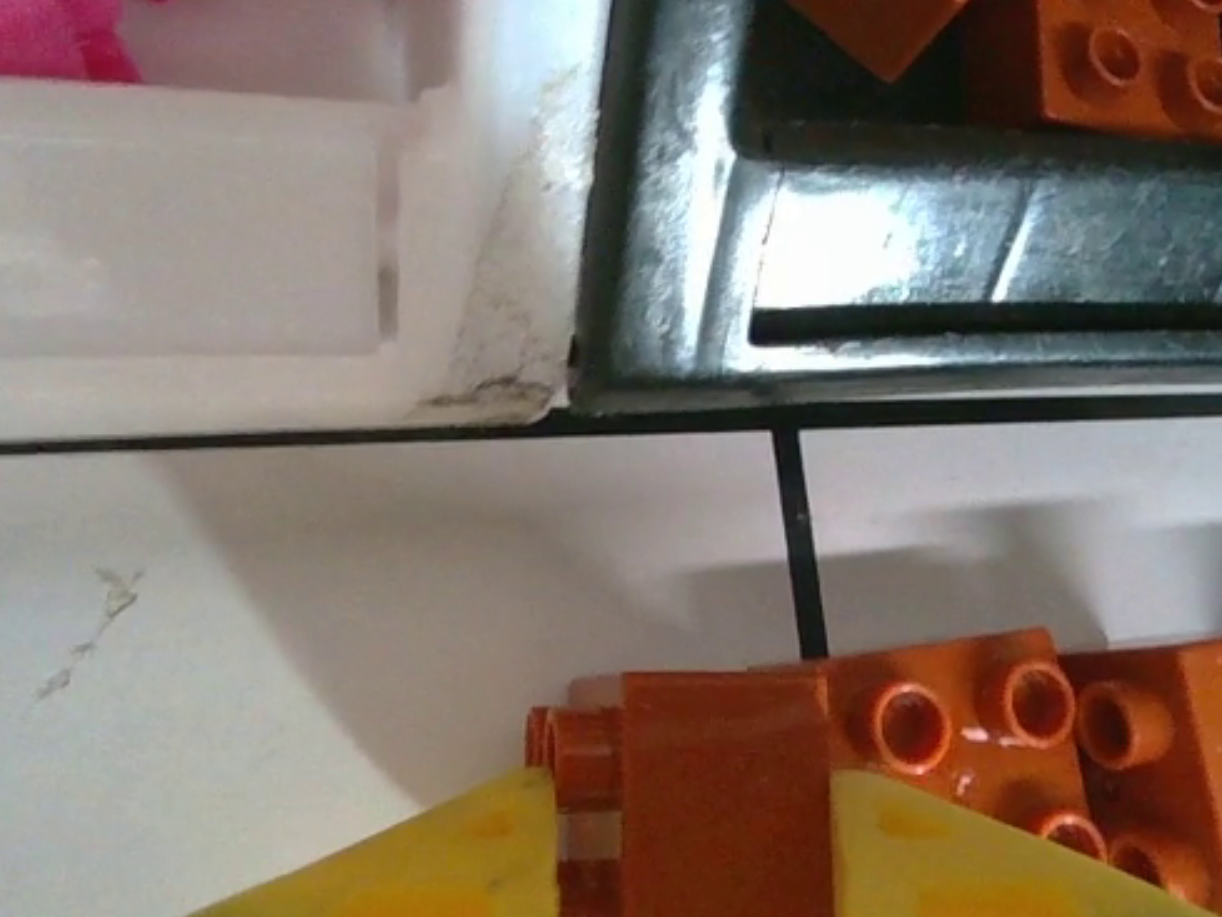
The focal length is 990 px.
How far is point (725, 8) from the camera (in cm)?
7.3
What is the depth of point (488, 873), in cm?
7.3
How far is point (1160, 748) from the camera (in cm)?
10.4
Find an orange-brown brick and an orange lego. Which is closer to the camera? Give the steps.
Orange-brown brick: pixel (1213, 775), depth ≈ 10.2 cm
Orange lego: pixel (1085, 33), depth ≈ 13.1 cm
Comparison: 10.2 < 13.1
Closer: orange-brown brick
